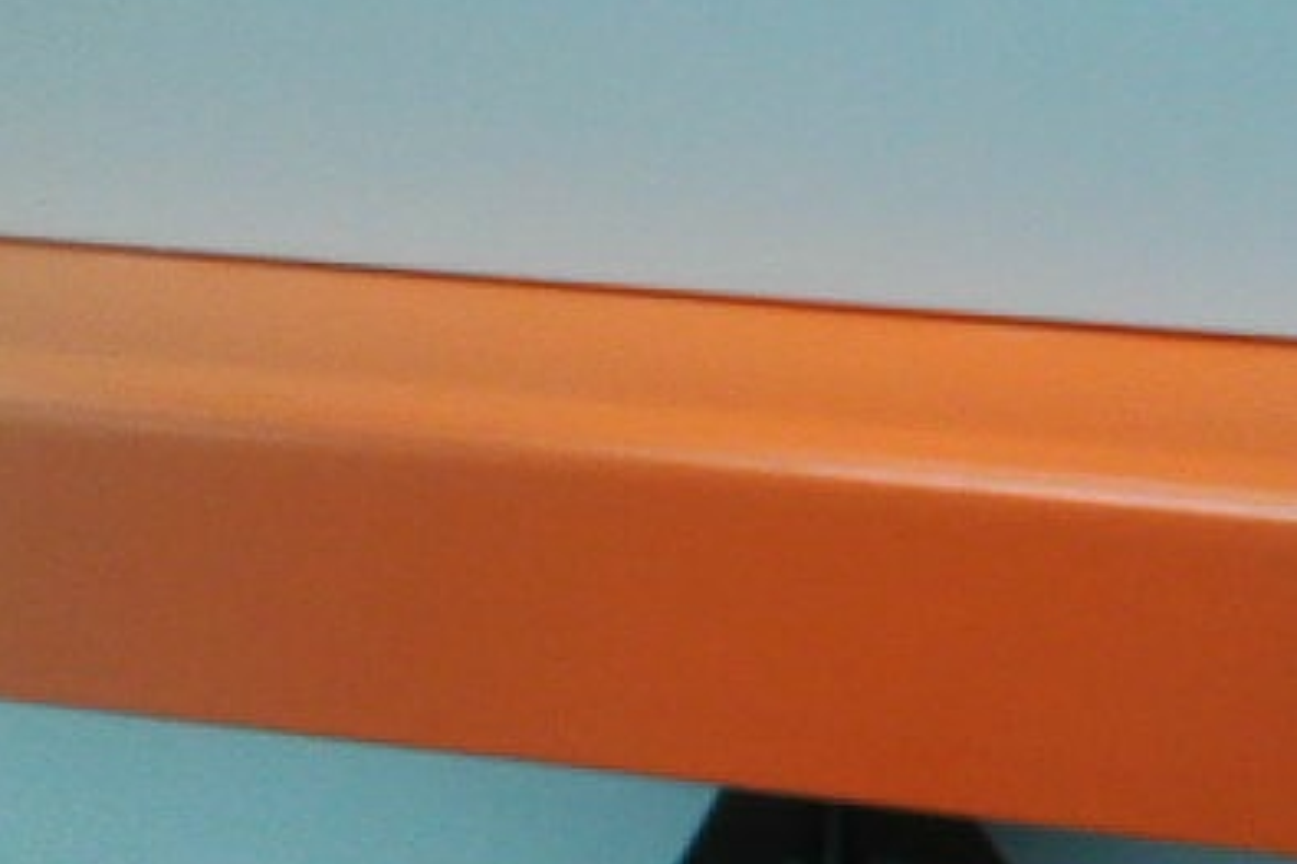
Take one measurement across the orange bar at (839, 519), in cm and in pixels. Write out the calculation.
True size ≈ 3.0 cm
Endpoints: (811, 793), (861, 313)
Size in the image = √((861 − 811)² + (793 − 313)²) = 483 px
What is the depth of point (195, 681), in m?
0.095
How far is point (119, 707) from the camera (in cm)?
9.7
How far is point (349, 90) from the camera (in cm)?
10.3
